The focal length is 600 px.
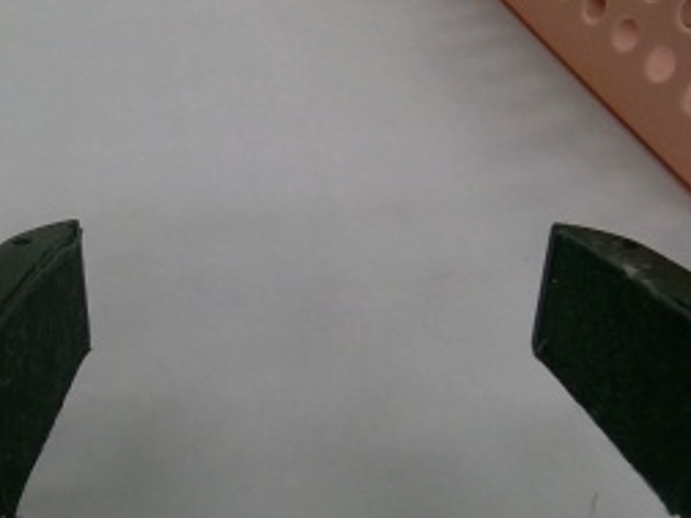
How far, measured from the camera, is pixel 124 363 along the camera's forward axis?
6.54 inches

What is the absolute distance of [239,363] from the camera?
6.77 inches

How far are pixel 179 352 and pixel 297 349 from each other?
3.5cm

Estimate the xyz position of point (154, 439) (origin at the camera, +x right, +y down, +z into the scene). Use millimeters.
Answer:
(-51, 49, 154)

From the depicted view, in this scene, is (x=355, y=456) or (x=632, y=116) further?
(x=632, y=116)

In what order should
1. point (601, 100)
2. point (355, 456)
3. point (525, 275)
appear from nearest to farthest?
point (355, 456)
point (525, 275)
point (601, 100)

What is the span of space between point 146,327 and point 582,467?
0.417 ft

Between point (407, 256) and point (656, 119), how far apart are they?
0.405 ft

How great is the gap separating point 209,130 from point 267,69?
4.7cm

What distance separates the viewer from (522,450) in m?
0.170

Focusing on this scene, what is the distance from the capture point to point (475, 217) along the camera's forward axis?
221mm

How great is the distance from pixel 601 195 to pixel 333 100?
10.9cm

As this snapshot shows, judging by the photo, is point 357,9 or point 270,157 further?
point 357,9

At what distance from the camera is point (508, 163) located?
0.242 m

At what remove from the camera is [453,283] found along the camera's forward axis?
0.202 m

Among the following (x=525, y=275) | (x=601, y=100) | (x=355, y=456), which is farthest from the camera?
(x=601, y=100)

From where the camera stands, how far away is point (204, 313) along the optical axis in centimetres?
18.0

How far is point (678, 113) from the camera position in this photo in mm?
245

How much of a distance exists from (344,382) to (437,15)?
20.7cm

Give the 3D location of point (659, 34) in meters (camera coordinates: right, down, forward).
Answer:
(0.119, -0.086, 0.246)

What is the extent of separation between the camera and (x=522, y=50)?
11.47 inches

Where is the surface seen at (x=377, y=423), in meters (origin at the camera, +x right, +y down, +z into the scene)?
(0.008, 0.045, 0.168)

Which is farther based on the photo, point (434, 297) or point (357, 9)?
point (357, 9)
